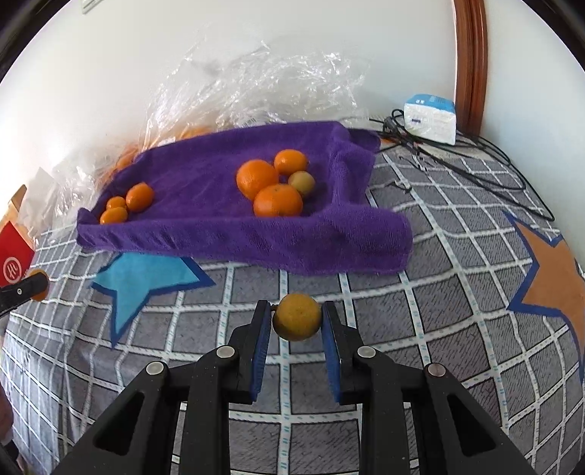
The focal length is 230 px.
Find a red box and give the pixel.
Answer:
[7,262]

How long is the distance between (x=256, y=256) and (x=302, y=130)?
20.3cm

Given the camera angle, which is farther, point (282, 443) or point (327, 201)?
point (327, 201)

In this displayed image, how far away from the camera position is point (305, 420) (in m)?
0.098

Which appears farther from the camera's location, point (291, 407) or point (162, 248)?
point (162, 248)

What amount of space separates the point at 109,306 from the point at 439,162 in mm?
418

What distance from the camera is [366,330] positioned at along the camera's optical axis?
13.0cm

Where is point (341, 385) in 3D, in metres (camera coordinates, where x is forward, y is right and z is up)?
(0.063, 0.016, -0.048)

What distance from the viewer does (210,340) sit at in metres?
0.140

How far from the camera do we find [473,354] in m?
0.095

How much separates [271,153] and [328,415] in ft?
0.975

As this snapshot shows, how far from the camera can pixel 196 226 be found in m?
0.171

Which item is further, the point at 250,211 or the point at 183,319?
the point at 250,211

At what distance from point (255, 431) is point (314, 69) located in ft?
1.411

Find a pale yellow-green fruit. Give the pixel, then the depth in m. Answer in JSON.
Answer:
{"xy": [302, 181], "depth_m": 0.209}

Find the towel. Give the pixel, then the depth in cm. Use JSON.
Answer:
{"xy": [215, 187], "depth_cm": 26.3}

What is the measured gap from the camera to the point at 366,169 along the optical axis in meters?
0.204

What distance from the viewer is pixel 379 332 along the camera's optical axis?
12.7cm

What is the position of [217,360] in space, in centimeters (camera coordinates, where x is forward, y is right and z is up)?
(7.0, -2.6, -4.2)

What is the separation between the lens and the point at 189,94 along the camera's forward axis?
0.360 meters
